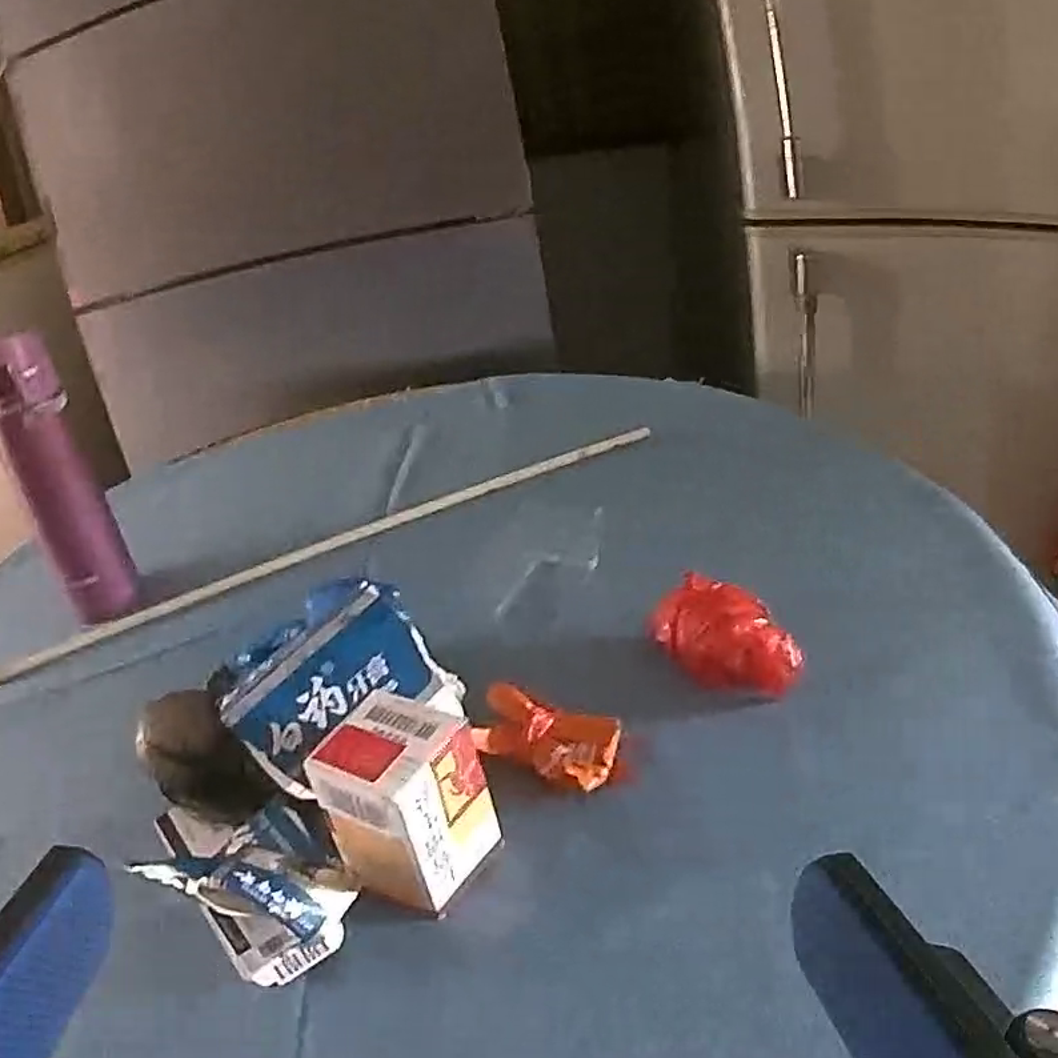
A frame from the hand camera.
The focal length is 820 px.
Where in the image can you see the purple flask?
x=53, y=481

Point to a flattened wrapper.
x=253, y=921

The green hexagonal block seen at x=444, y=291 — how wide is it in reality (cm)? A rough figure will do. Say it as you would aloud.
can't see any green hexagonal block

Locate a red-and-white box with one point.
x=413, y=794

